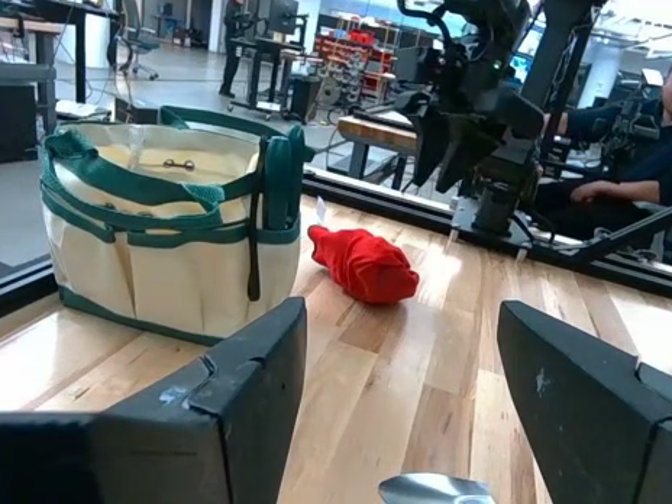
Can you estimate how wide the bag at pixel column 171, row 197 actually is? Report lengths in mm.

I'd say 186 millimeters.

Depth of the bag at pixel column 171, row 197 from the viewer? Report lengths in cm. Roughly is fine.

About 31 centimeters from the camera.

